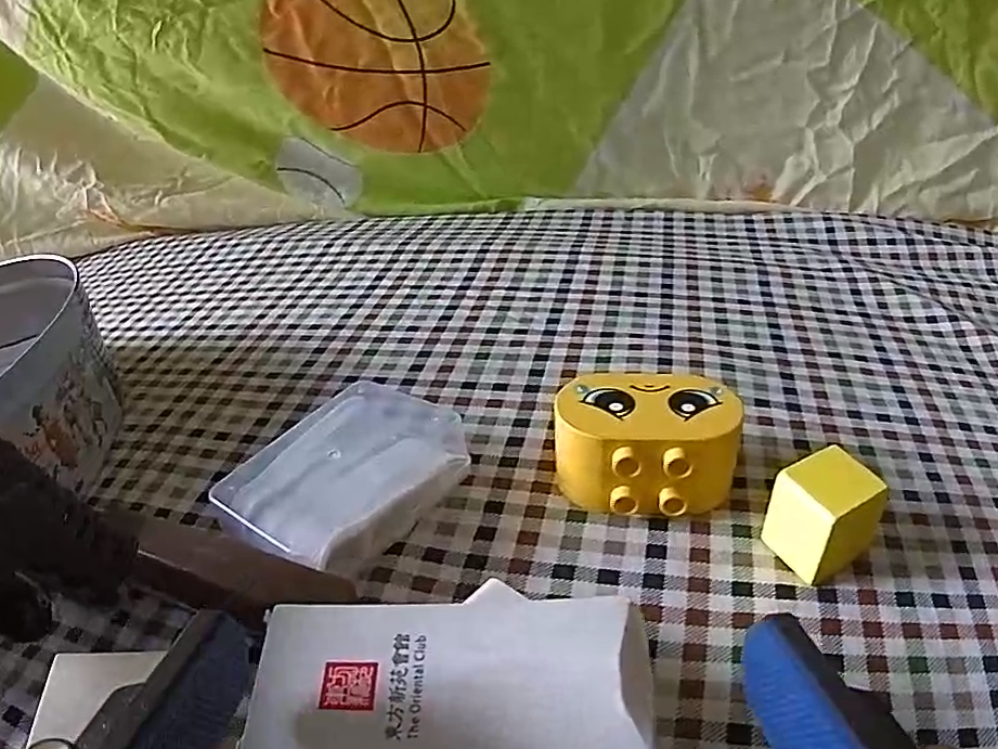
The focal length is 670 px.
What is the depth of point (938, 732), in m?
0.135
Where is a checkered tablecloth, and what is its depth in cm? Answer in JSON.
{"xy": [973, 379], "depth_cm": 26.1}
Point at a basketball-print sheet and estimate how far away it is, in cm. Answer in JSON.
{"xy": [376, 44], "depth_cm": 38.2}
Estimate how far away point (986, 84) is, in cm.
32.0
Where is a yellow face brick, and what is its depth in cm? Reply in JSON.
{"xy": [646, 446], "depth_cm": 19.9}
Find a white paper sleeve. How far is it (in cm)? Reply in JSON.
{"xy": [453, 707], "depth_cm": 11.4}
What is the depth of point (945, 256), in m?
0.349
